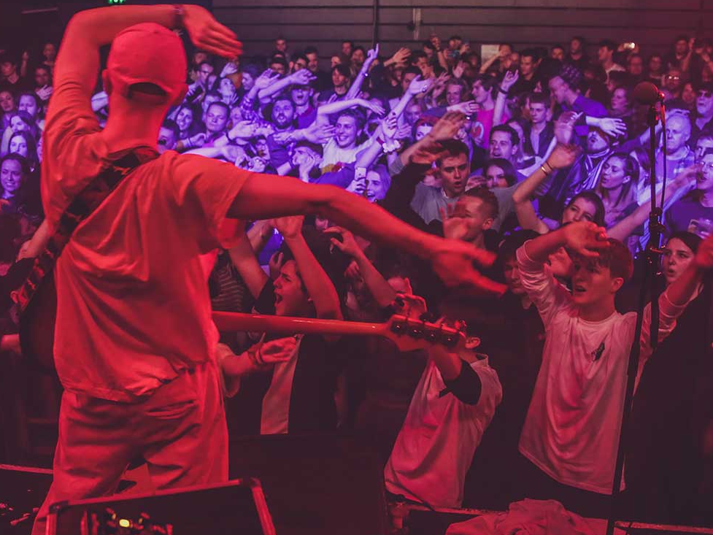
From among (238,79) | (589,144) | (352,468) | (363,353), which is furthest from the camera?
(238,79)

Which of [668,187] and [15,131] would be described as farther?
[15,131]

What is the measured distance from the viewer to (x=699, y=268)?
3128mm

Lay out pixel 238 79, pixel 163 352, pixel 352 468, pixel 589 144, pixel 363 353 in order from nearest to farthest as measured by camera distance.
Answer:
pixel 163 352 < pixel 352 468 < pixel 363 353 < pixel 589 144 < pixel 238 79

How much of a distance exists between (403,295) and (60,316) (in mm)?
980

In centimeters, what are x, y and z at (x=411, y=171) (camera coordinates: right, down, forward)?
(35, -62, 502)

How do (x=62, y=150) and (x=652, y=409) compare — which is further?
(x=652, y=409)

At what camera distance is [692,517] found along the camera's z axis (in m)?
3.73

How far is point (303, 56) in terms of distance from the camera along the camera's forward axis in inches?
301

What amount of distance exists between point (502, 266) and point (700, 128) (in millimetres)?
2190

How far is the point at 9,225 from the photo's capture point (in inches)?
188

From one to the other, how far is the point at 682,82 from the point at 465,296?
3304 millimetres

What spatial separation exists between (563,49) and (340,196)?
26.5 feet

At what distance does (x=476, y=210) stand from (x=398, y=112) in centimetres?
196

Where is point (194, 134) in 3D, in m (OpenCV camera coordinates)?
(-1.33, -1.09, 6.41)

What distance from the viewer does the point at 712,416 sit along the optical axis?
390 centimetres

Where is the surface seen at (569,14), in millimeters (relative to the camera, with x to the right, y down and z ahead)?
(2784, -3306, 10140)

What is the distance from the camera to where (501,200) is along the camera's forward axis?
184 inches

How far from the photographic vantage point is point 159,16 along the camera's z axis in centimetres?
219

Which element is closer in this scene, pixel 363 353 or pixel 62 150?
pixel 62 150

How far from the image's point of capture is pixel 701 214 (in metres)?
4.53

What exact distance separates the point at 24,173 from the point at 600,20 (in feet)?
25.0

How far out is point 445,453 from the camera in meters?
3.83
